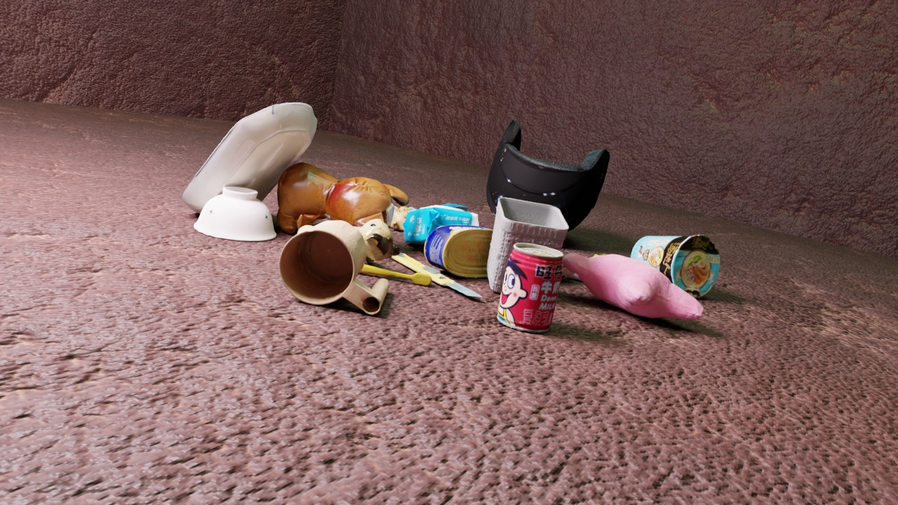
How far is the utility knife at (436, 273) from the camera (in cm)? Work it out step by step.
Edge pixels: (396, 254), (477, 299)
Physical size across the view ~ 13.0 cm
Size in pixels = sqrt((477 - 396)**2 + (299 - 254)**2) = 93 px
Focal length ~ 640 px
Depth = focal length * physical size / size in pixels = 640 * 13.0 / 93 = 89.5 cm
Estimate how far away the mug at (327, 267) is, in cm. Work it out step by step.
Edge pixels: (282, 280), (388, 280)
Physical size across the view ~ 12.3 cm
Size in pixels = 388 - 282 = 106 px
Depth = focal length * physical size / size in pixels = 640 * 12.3 / 106 = 74.3 cm
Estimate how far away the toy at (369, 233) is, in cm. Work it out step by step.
Edge pixels: (299, 233), (388, 226)
Physical size across the view ~ 12.5 cm
Size in pixels = sqrt((388 - 299)**2 + (233 - 226)**2) = 89 px
Depth = focal length * physical size / size in pixels = 640 * 12.5 / 89 = 89.9 cm
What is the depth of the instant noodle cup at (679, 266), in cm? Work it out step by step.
Edge pixels: (638, 239), (713, 286)
Physical size across the view ~ 15.3 cm
Size in pixels = sqrt((713 - 638)**2 + (286 - 239)**2) = 89 px
Depth = focal length * physical size / size in pixels = 640 * 15.3 / 89 = 110.0 cm
